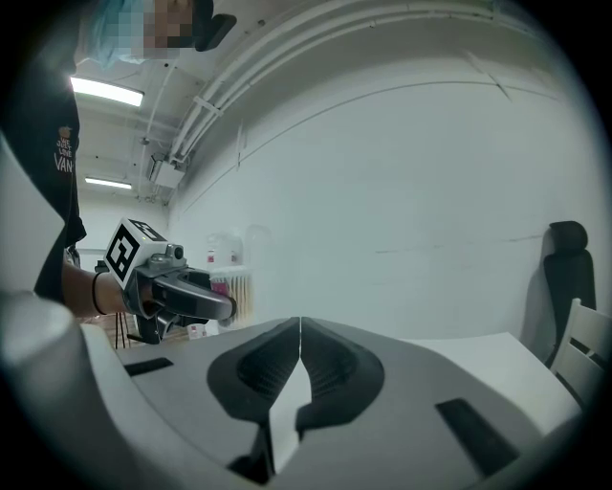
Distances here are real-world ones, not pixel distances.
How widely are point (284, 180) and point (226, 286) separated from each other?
1014 mm

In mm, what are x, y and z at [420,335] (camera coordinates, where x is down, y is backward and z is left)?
(445, -526, -567)

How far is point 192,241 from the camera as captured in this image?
2.01 meters

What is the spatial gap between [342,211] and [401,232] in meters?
0.32

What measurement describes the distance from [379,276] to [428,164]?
63.3 centimetres

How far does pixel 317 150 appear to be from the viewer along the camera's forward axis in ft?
2.89

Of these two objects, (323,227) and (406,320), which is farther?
(323,227)

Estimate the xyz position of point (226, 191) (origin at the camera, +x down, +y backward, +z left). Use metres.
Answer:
(-0.605, -1.479, 0.898)

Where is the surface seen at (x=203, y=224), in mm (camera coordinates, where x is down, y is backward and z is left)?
(-287, -1785, 1433)

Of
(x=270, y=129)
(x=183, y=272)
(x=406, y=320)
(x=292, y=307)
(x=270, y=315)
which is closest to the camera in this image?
(x=183, y=272)

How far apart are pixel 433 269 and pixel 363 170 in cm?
61.9

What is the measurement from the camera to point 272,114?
1.18 metres

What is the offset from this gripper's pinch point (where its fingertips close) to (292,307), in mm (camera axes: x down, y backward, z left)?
(373, -822, 78)

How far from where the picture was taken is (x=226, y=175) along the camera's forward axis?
152.2 cm

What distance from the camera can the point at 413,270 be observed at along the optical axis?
1.901ft

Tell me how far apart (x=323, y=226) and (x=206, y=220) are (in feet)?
5.67

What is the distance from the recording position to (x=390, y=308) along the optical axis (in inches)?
24.40

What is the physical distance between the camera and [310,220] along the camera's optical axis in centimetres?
88.6

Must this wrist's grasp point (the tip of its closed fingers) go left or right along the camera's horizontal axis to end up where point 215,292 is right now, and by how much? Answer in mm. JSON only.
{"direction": "left", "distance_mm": 95}

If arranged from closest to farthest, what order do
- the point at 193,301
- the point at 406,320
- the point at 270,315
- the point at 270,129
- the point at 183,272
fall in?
the point at 193,301 → the point at 183,272 → the point at 406,320 → the point at 270,315 → the point at 270,129

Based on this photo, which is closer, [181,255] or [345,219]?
[181,255]

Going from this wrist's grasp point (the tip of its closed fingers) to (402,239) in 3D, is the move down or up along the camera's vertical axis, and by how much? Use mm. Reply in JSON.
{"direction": "up", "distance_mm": 77}

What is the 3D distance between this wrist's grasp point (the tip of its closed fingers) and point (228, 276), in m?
0.10

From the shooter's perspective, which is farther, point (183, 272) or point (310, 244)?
point (310, 244)

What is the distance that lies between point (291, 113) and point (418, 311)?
1721mm

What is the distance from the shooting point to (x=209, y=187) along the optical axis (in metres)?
1.76

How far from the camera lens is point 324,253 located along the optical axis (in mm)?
827
